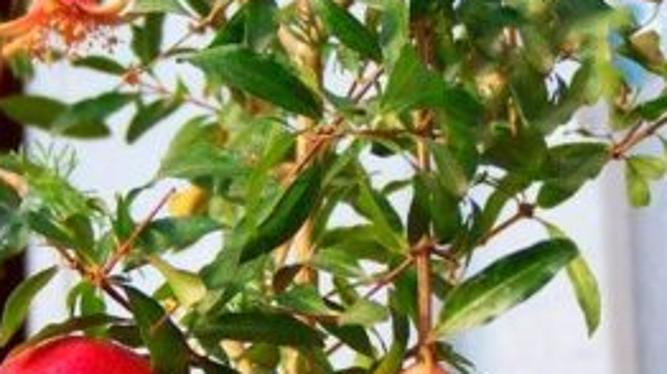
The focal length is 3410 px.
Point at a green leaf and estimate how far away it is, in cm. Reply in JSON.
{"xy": [502, 286], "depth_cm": 76.8}
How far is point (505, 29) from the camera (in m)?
0.828
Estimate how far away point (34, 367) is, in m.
0.765
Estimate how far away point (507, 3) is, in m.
0.825
